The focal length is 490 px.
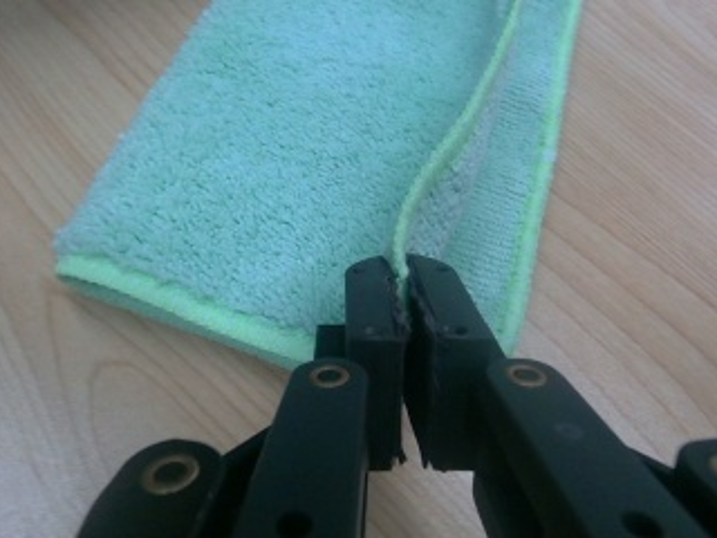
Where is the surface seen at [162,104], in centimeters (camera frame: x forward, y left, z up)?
(16.1, 6.5, 5.5)

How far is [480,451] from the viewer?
74mm

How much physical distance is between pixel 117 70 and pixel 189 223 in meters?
0.079

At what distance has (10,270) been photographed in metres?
0.141

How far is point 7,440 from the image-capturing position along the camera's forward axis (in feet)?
0.398

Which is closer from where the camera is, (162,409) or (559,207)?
(162,409)

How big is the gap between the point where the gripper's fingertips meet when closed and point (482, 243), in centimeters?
3.7

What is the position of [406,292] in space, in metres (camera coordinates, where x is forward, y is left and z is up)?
(0.096, -0.009, -0.005)

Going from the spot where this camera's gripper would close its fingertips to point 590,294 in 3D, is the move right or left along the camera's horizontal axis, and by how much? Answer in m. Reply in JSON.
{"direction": "right", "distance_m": 0.058}

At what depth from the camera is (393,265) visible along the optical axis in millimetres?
106

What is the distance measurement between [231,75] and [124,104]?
39 millimetres

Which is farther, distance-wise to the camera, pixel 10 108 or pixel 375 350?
pixel 10 108

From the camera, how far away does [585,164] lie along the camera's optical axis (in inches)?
6.18

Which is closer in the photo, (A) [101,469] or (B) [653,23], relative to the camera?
(A) [101,469]

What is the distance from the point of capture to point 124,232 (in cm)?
13.2

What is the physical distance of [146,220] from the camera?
13.5 centimetres

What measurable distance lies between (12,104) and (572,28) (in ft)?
0.659

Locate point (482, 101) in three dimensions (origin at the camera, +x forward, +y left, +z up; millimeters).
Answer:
(161, -41, 55)

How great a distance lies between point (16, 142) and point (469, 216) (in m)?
0.149

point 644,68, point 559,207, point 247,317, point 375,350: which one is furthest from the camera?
point 644,68

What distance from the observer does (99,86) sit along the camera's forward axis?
16.9 centimetres

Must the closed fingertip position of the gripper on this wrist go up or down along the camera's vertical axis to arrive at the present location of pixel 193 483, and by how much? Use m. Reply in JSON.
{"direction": "down", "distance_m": 0.017}

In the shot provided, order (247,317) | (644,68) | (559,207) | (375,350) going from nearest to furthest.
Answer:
(375,350), (247,317), (559,207), (644,68)

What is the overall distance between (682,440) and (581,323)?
0.121 ft

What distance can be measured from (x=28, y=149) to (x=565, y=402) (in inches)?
6.90

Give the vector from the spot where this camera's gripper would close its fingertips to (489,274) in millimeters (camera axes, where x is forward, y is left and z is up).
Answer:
(15, -27, 5)

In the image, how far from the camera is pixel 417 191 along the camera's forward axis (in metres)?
0.129
